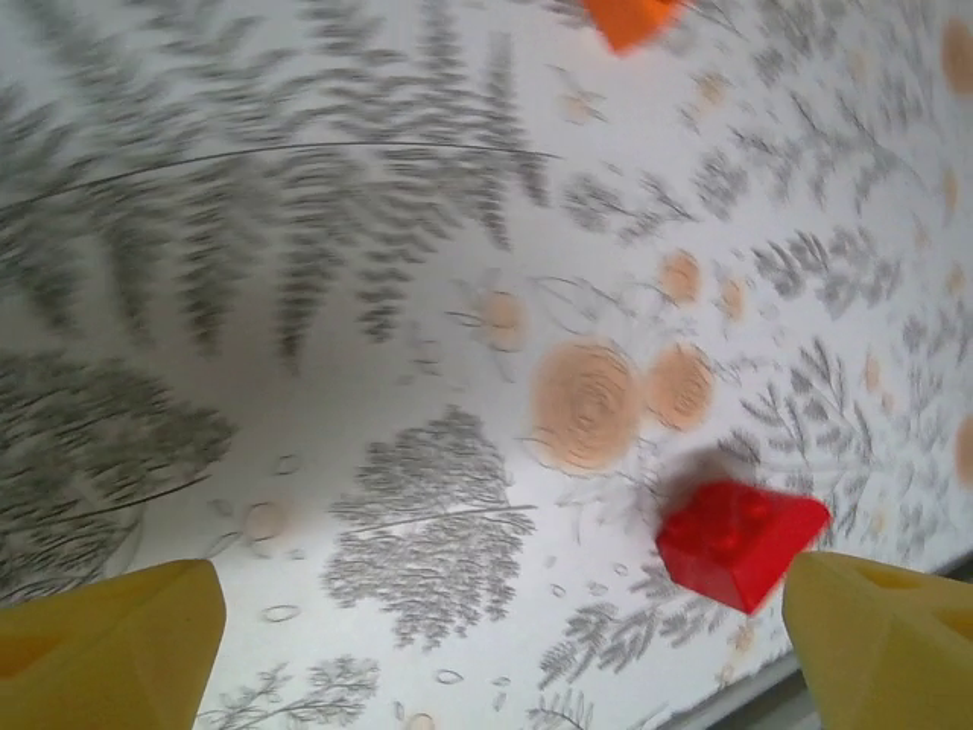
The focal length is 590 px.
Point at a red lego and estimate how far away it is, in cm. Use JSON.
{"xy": [732, 543], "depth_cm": 18.2}
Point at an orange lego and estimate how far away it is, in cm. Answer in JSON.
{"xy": [630, 26], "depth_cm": 17.6}
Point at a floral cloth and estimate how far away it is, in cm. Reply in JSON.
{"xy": [397, 295], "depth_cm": 15.2}
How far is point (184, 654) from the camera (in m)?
0.084
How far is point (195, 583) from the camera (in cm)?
8.7
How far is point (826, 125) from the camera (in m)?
0.243
